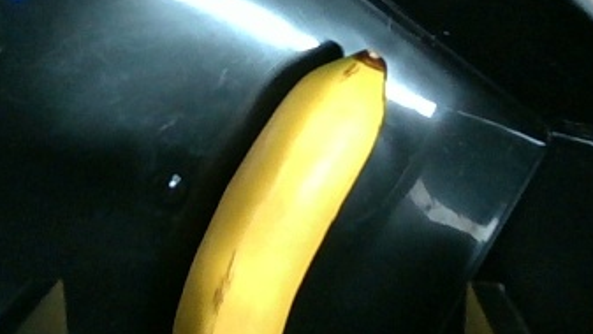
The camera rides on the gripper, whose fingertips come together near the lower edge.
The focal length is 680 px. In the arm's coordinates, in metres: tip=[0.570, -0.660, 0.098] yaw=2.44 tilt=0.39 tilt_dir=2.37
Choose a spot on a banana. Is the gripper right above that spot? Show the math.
Banana: pixel (270, 257)
Going straight down, the gripper lands at: (178, 208)
Gap right in the picture ≈ 0.023 m
Gap up in the picture ≈ -0.009 m
Picture right, in the arm's axes = (cos(yaw), sin(yaw)) = (cos(2.44), sin(2.44)) = (-0.764, 0.645)
Picture up, in the arm's axes = (-sin(yaw), cos(yaw)) = (-0.645, -0.764)
Move = gap right × picture right + gap up × picture up = 0.023 × (-0.764, 0.645) + (-0.009) × (-0.645, -0.764) = (-0.012, 0.022) m
Target = tip + move = (0.570, -0.660) + (-0.012, 0.022) = (0.558, -0.638) m
Length of the move = √((-0.012)² + 0.022²) = 0.025 m
Lined up (within 0.02 m)? 0.025 ≥ 0.02, so no
